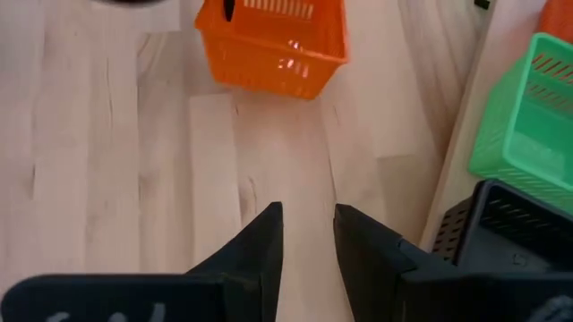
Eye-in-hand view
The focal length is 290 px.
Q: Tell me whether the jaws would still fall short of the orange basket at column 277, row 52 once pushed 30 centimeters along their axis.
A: no
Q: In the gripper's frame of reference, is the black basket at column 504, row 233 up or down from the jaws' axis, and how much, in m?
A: down by 0.078 meters
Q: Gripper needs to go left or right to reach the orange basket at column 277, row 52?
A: left
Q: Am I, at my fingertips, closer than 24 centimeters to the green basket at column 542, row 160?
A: no
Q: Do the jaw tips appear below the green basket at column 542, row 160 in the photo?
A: yes
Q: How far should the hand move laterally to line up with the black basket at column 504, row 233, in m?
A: right by 0.163 meters
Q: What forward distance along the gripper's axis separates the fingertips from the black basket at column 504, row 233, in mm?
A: 99 millimeters
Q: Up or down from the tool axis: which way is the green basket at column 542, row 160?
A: down
